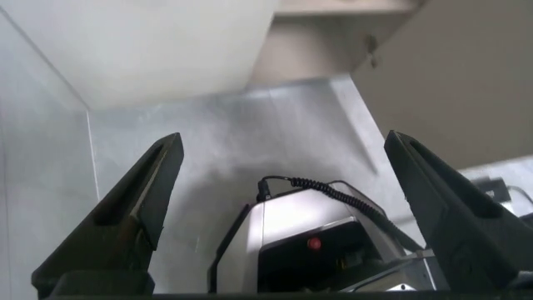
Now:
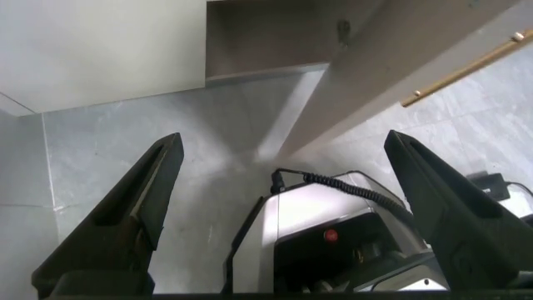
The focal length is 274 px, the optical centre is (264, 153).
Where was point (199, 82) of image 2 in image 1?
[239, 85]
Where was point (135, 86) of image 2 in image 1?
[186, 87]
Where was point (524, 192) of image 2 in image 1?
[523, 197]
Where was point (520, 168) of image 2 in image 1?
[518, 175]
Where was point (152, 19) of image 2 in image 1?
[228, 26]
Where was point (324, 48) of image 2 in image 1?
[349, 60]
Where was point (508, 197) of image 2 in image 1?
[509, 199]
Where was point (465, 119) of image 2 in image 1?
hidden
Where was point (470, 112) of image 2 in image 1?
hidden
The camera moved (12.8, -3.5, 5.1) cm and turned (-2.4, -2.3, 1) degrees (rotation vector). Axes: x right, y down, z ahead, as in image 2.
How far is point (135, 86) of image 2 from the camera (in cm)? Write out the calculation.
Same point in image 1: (186, 87)
Lens distortion: small
Corrected for the turn = (186, 87) rotated by (2.4, 2.3, -1) degrees = (196, 77)
Shift in x = 196 − 135 = 61 px
Pixels from centre = 196 − 264 = -68 px
Depth = (focal length × move right − pixels from centre × move ahead) / shift = (274 × 12.8 − (-68) × 5.1) / 61 = (3507.2 − (-346.8)) / 61 = 3854 / 61 = 63.2 cm
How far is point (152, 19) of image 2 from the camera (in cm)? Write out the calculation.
Same point in image 1: (228, 26)
Lens distortion: small
Corrected for the turn = (228, 26) rotated by (2.4, 2.3, -1) degrees = (236, 13)
Shift in x = 236 − 152 = 84 px
Pixels from centre = 236 − 264 = -28 px
Depth = (focal length × move right − pixels from centre × move ahead) / shift = (274 × 12.8 − (-28) × 5.1) / 84 = (3507.2 − (-142.8)) / 84 = 3650 / 84 = 43.5 cm
